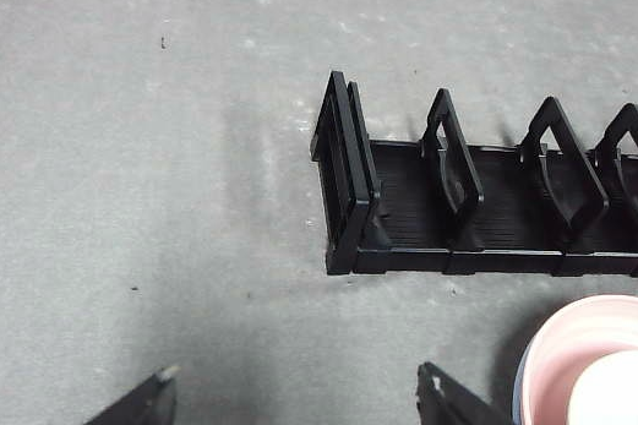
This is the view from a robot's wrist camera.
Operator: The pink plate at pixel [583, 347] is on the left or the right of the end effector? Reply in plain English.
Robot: right
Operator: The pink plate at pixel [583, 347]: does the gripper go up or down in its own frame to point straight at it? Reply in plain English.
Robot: It's down in the gripper's frame.
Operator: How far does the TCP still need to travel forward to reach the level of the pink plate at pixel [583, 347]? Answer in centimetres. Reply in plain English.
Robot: I'd say 21.5 cm.
